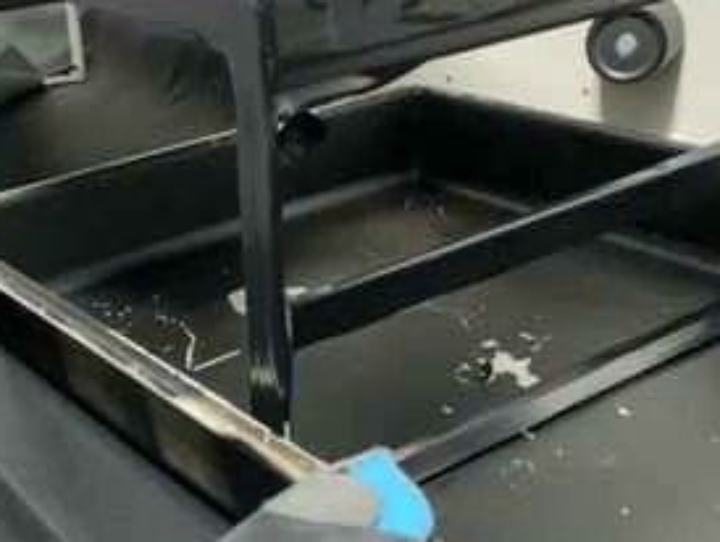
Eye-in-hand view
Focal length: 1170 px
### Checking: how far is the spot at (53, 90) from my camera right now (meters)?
0.817 meters

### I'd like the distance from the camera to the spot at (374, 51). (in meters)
0.297 meters

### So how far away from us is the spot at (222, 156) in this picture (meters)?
0.543 meters

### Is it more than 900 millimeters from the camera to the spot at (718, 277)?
No

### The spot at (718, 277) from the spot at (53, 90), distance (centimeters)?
49.7 centimeters

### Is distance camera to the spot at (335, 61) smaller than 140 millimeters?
No

